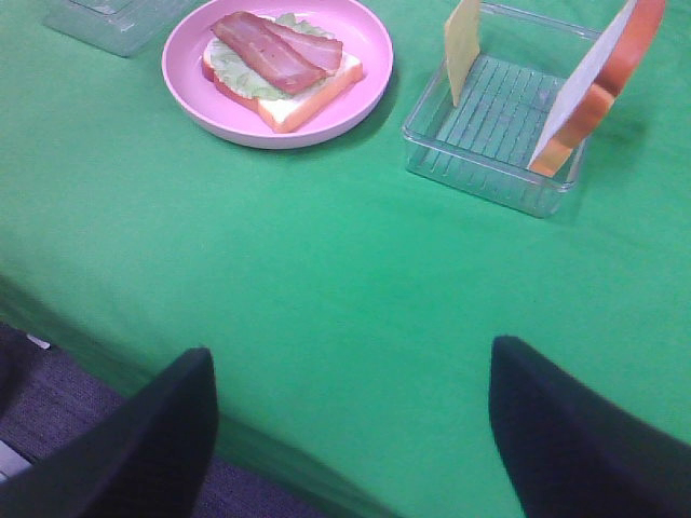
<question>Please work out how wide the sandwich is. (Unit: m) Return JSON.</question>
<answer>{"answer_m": 0.134}</answer>
